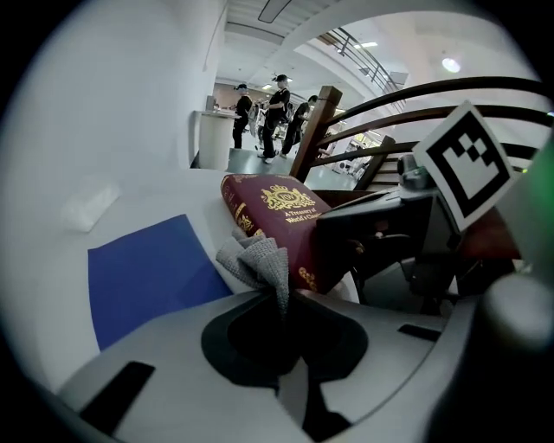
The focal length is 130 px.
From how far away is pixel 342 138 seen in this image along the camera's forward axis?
91.6cm

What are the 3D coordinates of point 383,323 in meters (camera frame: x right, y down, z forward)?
(0.047, 0.045, 0.041)

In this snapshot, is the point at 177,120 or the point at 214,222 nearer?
the point at 214,222

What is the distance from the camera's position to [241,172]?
5.882 feet

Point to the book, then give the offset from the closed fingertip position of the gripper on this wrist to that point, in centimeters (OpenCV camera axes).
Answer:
(277, 212), offset (-1.1, -6.8, 6.1)

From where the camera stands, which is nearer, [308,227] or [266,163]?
[308,227]

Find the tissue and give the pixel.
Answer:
(86, 206)

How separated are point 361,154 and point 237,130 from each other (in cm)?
281.2

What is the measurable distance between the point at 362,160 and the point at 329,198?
3467 millimetres

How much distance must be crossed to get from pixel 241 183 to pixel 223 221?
6.4 centimetres

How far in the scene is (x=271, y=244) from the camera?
115 mm

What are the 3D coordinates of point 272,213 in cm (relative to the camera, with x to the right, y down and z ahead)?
(-0.9, -1.3, 16.6)

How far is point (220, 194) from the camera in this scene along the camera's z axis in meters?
0.235

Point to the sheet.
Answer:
(147, 272)

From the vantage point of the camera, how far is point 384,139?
1.472m

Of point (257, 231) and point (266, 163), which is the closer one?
point (257, 231)

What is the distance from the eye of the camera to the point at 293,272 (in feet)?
0.395

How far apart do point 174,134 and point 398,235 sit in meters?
1.325

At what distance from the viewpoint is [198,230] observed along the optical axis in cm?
16.0

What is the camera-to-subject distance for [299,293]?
3.52 inches

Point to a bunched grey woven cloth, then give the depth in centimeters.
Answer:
(257, 258), 10.7 centimeters
